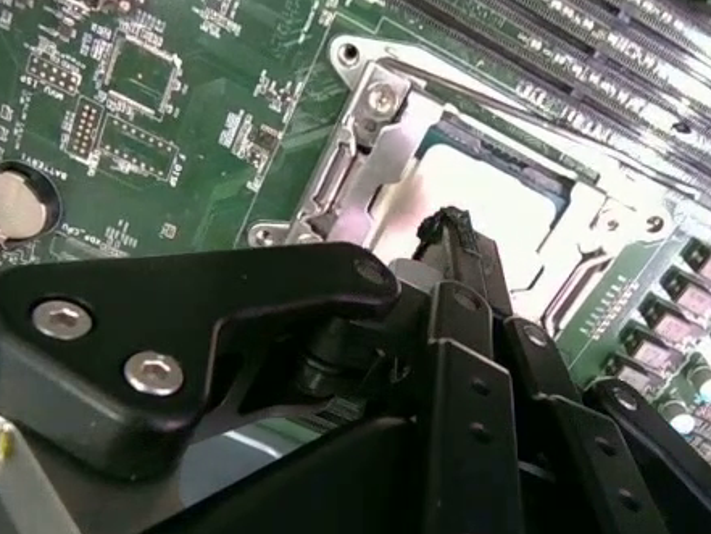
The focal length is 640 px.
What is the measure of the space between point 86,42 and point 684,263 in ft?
0.568

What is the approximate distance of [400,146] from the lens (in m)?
0.166

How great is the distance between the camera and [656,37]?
0.499ft

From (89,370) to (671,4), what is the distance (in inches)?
5.90

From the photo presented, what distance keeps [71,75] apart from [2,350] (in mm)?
125

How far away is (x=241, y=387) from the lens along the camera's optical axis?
101mm

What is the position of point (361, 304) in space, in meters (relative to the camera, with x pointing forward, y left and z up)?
(0.108, -0.001, -0.006)

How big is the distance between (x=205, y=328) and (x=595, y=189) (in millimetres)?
120

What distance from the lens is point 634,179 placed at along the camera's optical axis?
0.167 m

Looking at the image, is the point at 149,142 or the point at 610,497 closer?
the point at 610,497

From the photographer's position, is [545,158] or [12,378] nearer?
[12,378]

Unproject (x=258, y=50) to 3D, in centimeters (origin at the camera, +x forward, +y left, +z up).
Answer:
(16.7, 2.4, 5.5)

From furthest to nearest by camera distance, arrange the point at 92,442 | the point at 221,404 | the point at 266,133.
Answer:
1. the point at 266,133
2. the point at 221,404
3. the point at 92,442

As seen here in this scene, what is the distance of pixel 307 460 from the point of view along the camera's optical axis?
7.8 centimetres

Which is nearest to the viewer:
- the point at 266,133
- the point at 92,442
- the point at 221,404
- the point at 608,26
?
the point at 92,442

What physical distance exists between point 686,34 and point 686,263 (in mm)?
63

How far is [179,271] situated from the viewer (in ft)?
0.309

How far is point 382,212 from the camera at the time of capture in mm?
173

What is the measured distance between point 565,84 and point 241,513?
0.438ft

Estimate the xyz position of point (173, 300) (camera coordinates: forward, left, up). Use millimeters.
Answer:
(88, 24, -5)

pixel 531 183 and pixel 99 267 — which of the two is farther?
pixel 531 183

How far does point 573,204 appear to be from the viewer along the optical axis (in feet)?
0.549

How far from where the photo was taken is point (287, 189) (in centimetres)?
18.2
